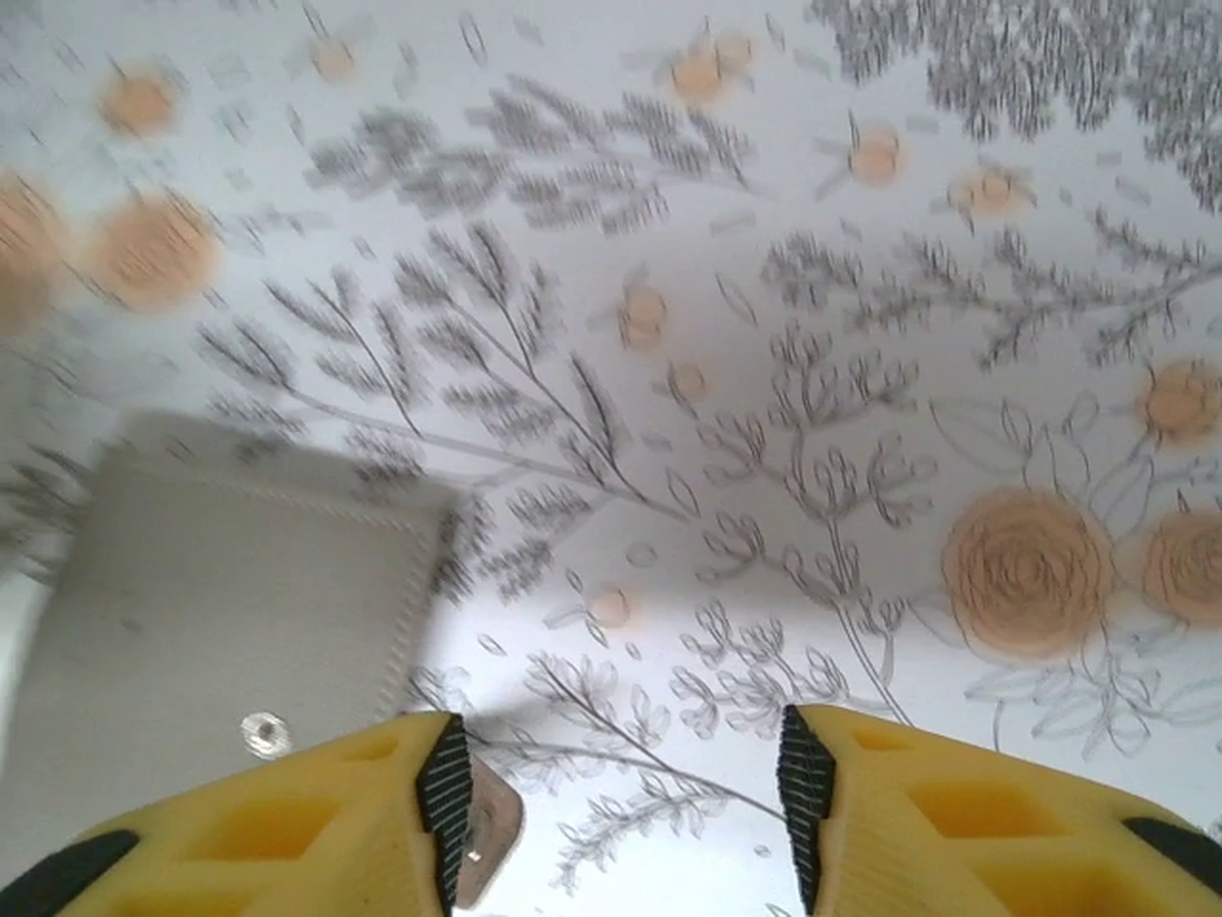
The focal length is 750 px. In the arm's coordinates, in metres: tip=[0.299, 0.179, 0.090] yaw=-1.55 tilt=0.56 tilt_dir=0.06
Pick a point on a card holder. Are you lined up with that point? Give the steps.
Card holder: at (231, 614)
Spot straight below the gripper: (629, 654)
Error right in the image ≈ -0.088 m
Error up in the image ≈ 0.011 m
Image right, in the arm's axes = (cos(yaw), sin(yaw)) = (cos(-1.55), sin(-1.55)) = (0.021, -1.000)
Image up, in the arm's axes = (-sin(yaw), cos(yaw)) = (1.000, 0.021)
Move = error right * image right + error up * image up = -0.088 * (0.021, -1.000) + 0.011 * (1.000, 0.021) = (0.009, 0.088) m
Goal = tip + move = (0.299, 0.179) + (0.009, 0.088) = (0.308, 0.267) m
Distance to move = sqrt(0.009^2 + 0.088^2) = 0.088 m
Lined up (within 0.02 m)? 0.088 >= 0.02, so no
